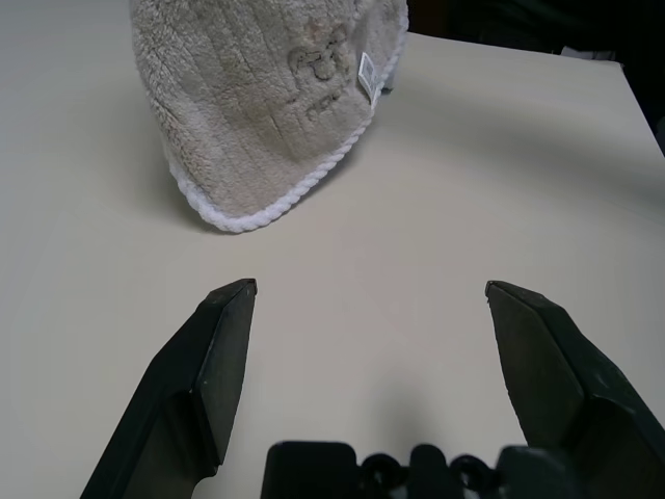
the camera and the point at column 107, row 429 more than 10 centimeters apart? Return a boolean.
true

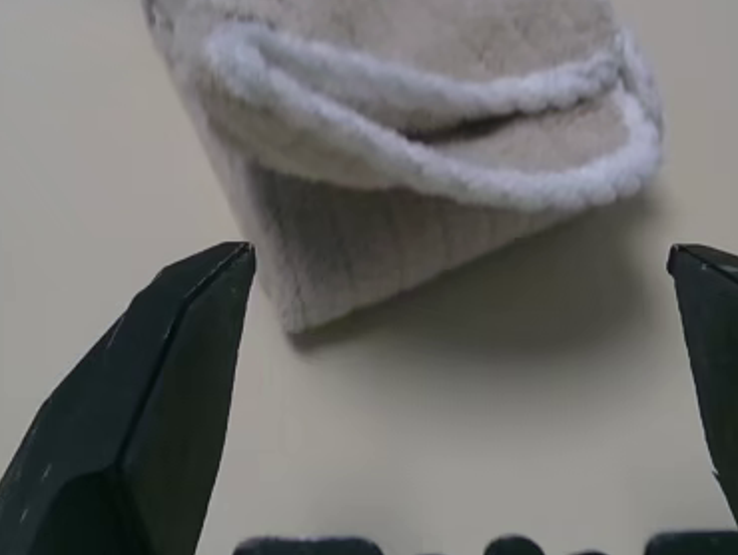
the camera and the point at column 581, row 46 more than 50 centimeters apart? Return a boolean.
false

